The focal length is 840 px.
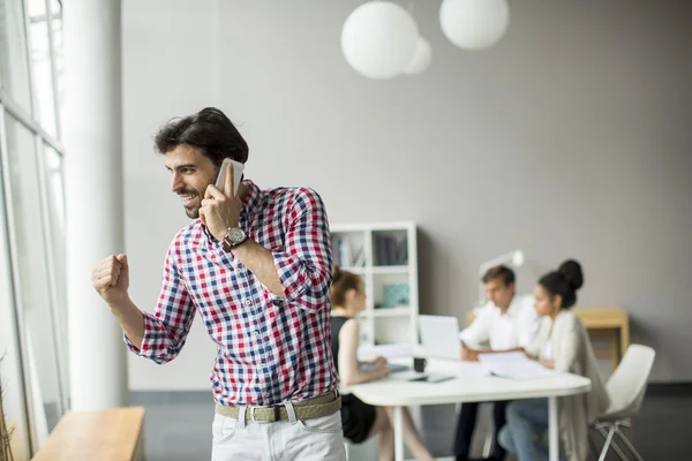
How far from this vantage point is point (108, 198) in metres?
4.92

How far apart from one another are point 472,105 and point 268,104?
2.01 m

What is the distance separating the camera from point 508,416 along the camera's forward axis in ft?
15.4

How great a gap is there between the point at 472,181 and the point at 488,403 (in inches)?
84.3

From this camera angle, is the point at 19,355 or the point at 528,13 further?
the point at 528,13

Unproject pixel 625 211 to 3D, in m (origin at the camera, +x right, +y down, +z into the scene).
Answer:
(2.74, -0.19, 8.25)

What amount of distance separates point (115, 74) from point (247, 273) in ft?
10.9

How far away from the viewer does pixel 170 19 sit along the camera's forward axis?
8.40 m

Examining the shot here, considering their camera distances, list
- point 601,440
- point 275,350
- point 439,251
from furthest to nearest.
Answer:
1. point 439,251
2. point 601,440
3. point 275,350

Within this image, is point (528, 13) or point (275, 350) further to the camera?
point (528, 13)

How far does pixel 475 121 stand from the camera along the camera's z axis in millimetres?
8289

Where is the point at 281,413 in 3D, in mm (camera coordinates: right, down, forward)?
(-155, 443, 2045)

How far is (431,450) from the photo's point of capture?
5797mm

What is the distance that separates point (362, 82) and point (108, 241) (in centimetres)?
402

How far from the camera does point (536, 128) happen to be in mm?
8305

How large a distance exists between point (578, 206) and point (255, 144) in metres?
3.23

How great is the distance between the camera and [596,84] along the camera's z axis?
8.34 metres

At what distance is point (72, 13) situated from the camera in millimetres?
4891

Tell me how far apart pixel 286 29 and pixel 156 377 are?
3658 millimetres

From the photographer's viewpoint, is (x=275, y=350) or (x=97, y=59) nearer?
(x=275, y=350)

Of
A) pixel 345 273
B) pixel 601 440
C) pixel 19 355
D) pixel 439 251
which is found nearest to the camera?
pixel 19 355

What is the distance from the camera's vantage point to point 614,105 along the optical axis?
8.34 meters

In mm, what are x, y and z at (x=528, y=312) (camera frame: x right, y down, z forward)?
(1206, 544, 5562)
